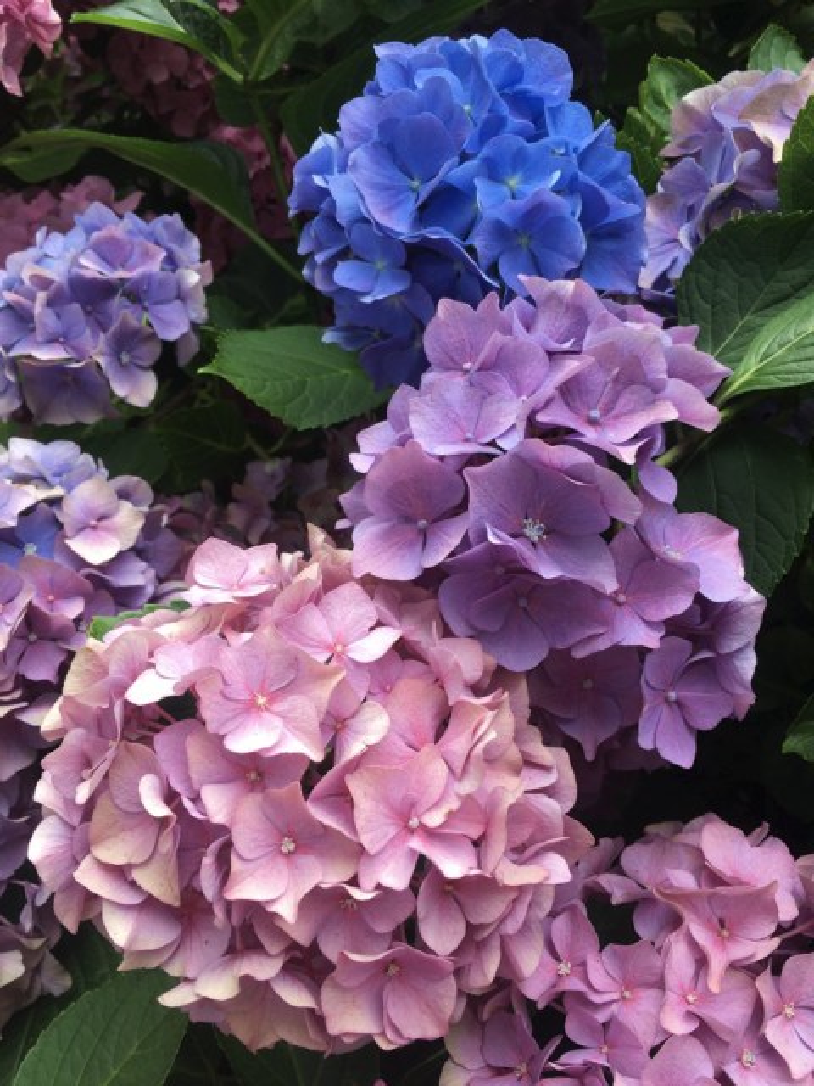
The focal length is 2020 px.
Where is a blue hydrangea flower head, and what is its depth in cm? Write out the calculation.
Pixel: (460, 194)
Endpoints: (307, 272), (606, 123)
Size in pixels = √((606 - 307)² + (272 - 123)²) = 334 px
True size ≈ 13.7 cm
Depth = focal length · true size / size in pixels = 2020 · 13.7 / 334 = 82.9 cm
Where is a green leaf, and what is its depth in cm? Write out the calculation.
Pixel: (295, 375)
Endpoints: (217, 350), (380, 403)
Size in pixels = √((380 - 217)² + (403 - 350)²) = 171 px
True size ≈ 7.8 cm
Depth = focal length · true size / size in pixels = 2020 · 7.8 / 171 = 92.1 cm
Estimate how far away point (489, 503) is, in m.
0.73
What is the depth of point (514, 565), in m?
0.74
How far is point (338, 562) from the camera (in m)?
0.78
